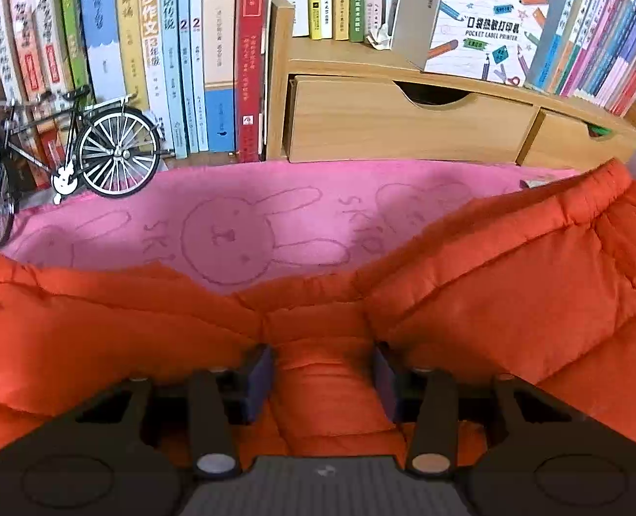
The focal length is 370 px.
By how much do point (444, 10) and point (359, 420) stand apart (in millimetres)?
249

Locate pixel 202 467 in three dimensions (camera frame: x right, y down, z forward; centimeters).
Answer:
(-2.2, 3.9, 5.7)

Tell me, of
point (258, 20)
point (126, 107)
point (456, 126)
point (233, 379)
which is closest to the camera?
point (233, 379)

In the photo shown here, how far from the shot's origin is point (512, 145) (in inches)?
11.79

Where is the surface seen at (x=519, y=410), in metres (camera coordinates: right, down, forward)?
(0.046, 0.035, 0.069)

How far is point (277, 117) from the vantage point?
0.241 metres

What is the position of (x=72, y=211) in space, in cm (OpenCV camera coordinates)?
(-17.5, -3.4, 21.7)

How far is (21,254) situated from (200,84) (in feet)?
0.574

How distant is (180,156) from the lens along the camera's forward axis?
0.264 m

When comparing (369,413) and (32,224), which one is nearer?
(369,413)

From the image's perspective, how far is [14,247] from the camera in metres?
0.190

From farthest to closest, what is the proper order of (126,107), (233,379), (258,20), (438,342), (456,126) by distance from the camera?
(456,126) > (126,107) > (258,20) > (438,342) > (233,379)

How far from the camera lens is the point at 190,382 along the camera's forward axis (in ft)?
0.290

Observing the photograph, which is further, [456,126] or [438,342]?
[456,126]

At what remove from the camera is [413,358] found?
0.404 ft

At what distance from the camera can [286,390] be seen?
12.3 centimetres

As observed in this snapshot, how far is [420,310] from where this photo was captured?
13.0 cm

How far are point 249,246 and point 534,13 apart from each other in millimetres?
287

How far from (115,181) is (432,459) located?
0.257m

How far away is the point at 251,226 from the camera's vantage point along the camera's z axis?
0.742ft

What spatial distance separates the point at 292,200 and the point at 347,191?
0.040 metres

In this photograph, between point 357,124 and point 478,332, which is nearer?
point 478,332

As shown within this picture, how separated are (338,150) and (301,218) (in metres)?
0.070
